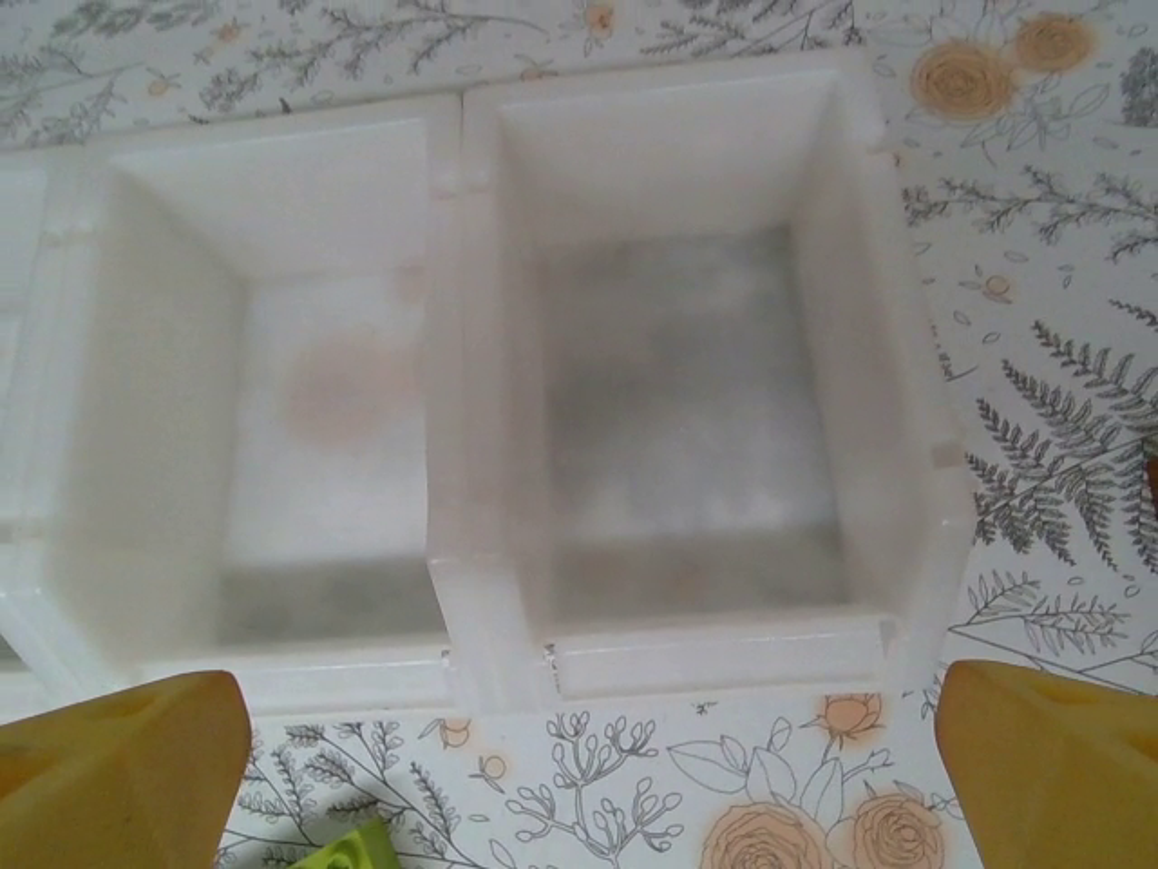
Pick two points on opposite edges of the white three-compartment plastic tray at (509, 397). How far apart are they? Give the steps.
True size ~ 18.0 cm
Opposite edges: (456, 96), (491, 709)
Size in pixels = sqrt((491 - 456)**2 + (709 - 96)**2) = 614 px
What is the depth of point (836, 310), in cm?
22.4
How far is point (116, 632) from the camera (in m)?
0.20
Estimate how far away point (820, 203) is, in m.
0.23
